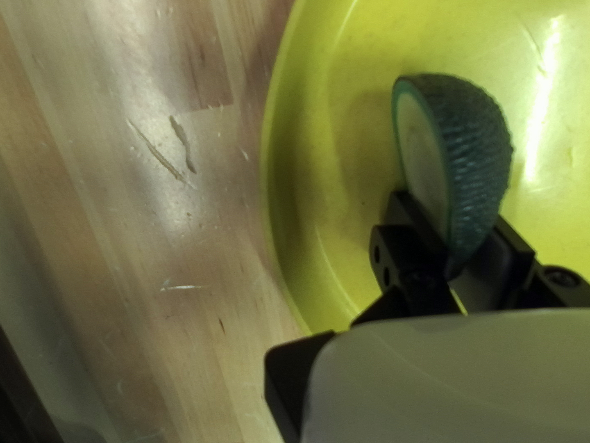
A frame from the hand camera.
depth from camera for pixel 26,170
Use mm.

162 millimeters

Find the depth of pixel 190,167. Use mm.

161 millimeters

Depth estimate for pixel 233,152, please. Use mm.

158 millimeters

